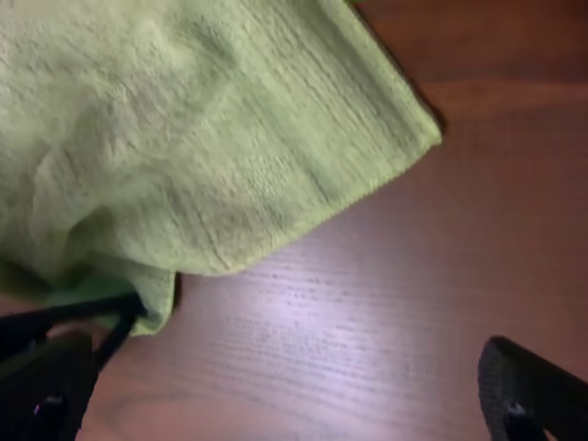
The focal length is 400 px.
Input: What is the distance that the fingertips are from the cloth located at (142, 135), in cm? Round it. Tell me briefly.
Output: About 17 centimetres.
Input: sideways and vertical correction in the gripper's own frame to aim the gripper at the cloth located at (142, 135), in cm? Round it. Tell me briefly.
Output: Go 8 centimetres to the left and 2 centimetres up.
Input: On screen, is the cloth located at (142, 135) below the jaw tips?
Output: No.
